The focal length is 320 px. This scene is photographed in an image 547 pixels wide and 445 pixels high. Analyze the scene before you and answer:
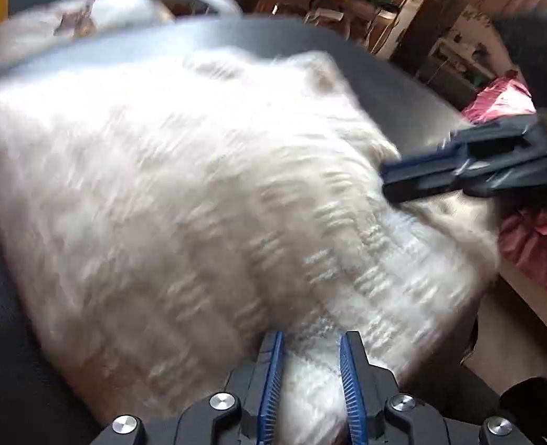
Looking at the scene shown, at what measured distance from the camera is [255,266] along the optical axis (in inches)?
5.21

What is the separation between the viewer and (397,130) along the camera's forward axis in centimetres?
39.1

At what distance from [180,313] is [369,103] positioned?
0.398m

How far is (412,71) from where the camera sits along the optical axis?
93.41 inches

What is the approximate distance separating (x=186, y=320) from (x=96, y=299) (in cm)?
3.6

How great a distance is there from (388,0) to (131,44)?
66.12 inches

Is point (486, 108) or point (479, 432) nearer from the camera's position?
point (479, 432)

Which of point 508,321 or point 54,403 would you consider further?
point 508,321

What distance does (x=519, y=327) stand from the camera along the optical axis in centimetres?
103.9

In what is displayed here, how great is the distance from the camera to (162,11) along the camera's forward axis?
0.647 metres

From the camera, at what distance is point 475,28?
6.386 ft

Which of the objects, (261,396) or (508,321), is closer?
(261,396)

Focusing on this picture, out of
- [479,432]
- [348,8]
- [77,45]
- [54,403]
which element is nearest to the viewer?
[479,432]

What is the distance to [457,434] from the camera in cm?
5.9

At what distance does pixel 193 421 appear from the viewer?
0.234 feet

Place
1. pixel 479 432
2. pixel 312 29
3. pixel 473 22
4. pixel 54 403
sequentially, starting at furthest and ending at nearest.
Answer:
pixel 473 22
pixel 312 29
pixel 54 403
pixel 479 432

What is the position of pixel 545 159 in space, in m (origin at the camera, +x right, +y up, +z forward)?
(0.151, 0.040, 0.132)

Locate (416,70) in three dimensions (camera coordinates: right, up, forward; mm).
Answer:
(1173, 1340, 2361)

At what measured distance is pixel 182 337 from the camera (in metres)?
0.115

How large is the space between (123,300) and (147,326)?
1.3 centimetres

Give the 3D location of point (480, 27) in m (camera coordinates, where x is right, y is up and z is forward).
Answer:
(1.635, 1.691, 1.920)

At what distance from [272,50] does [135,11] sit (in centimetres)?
43.6

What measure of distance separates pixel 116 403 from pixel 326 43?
2.025 ft
